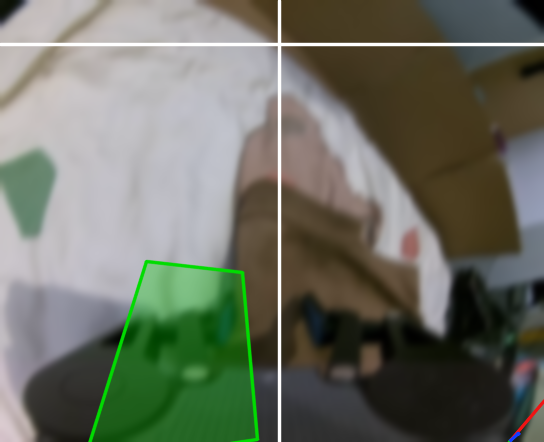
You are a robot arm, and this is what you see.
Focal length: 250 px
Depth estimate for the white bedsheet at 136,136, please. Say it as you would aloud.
Fourteen centimetres.
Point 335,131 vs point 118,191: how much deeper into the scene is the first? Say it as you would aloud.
Fifteen centimetres.
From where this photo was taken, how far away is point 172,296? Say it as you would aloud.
Fourteen centimetres.
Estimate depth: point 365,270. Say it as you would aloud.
Nineteen centimetres.
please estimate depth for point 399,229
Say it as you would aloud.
Thirty-two centimetres.
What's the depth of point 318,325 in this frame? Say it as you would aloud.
Ten centimetres.
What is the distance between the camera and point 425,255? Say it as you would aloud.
Forty centimetres.
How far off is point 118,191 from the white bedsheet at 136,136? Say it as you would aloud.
Four centimetres.
